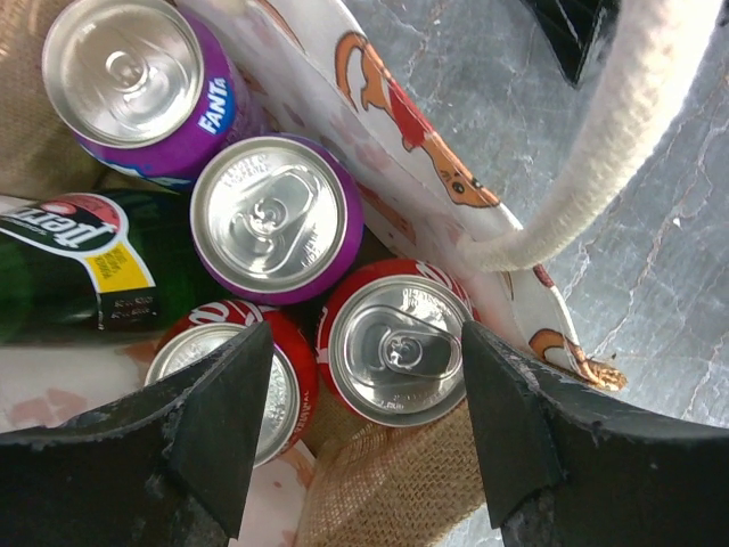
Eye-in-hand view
Guess how far the Fanta can at (125, 73) is from the lens.
1. 15.1 cm 2. 7.7 cm 3. 3.9 cm
=> 1
Compute the norm of the vector from the green bottle at (70, 267) to the red can at (393, 357).
1. 4.8 cm 2. 10.6 cm 3. 50.8 cm 4. 23.2 cm
=> 2
Of the two, the green bottle at (70, 267) and the cream handle at (605, 148), which is closest to the camera?
1. the cream handle 2. the green bottle
=> 1
At what distance from the camera does the purple can at (271, 217) appear?
1. 15.5 cm 2. 51.0 cm 3. 28.1 cm
=> 1
What's the camera depth reading for the red can at (393, 357)?
1. 62.6 cm 2. 15.3 cm 3. 30.9 cm
=> 2
Would the point at (605, 214) be farther from the viewpoint than the point at (539, 264)?
1. Yes 2. No
=> 1
Distance of the cream handle at (605, 148) relative to the Fanta can at (125, 73)?
1. 96.9 cm 2. 52.7 cm 3. 28.7 cm 4. 15.6 cm
=> 4
The point at (565, 488) is how far from the purple can at (271, 217)?
1. 12.0 cm 2. 19.8 cm 3. 7.3 cm
=> 1
